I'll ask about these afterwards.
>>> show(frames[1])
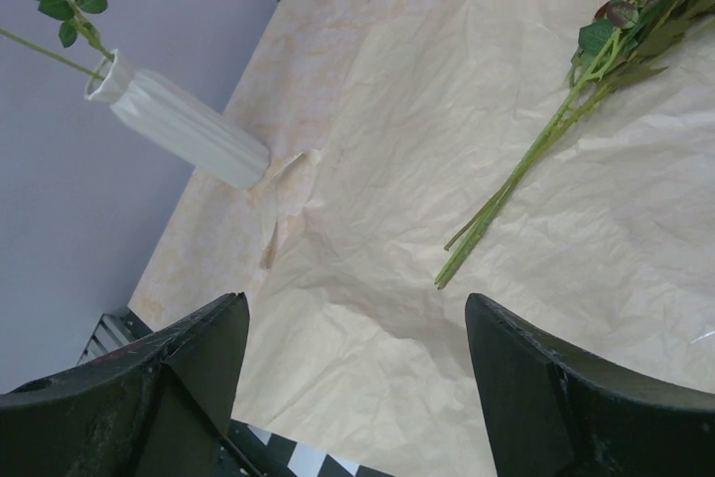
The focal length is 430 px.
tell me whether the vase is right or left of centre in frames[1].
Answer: left
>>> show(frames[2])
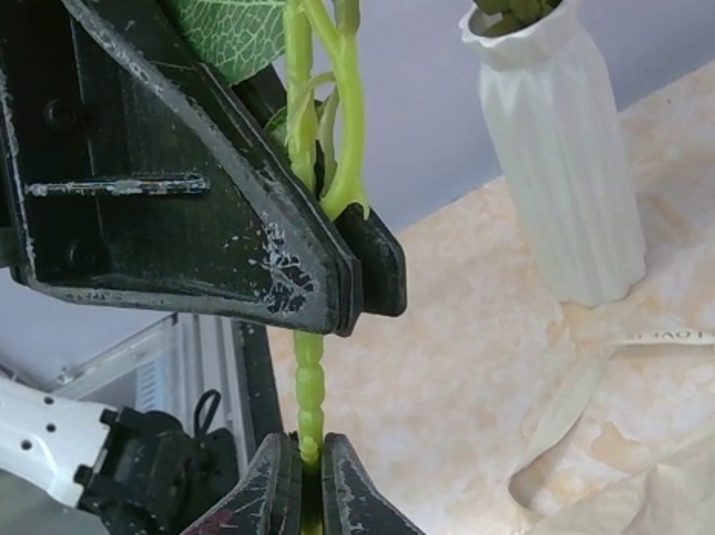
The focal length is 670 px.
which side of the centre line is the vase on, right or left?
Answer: right
